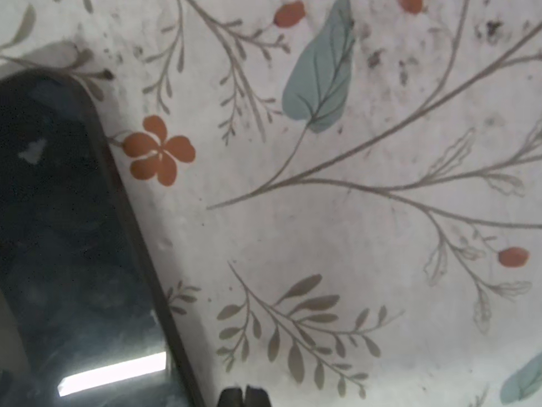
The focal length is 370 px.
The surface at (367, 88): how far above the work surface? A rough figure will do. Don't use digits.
zero centimetres
